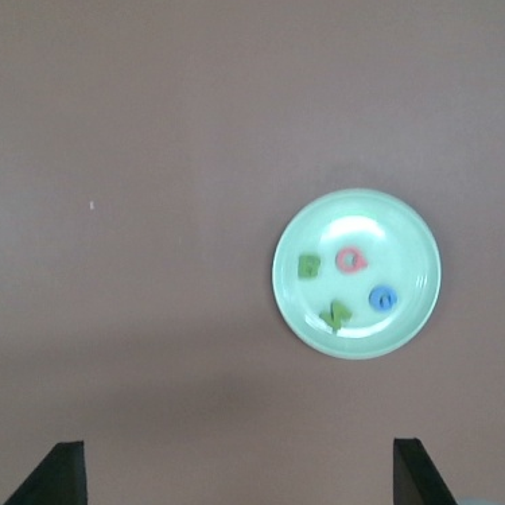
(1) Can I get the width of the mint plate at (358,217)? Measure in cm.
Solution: 19.9 centimeters.
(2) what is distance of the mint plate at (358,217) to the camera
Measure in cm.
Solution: 63.0 centimeters.
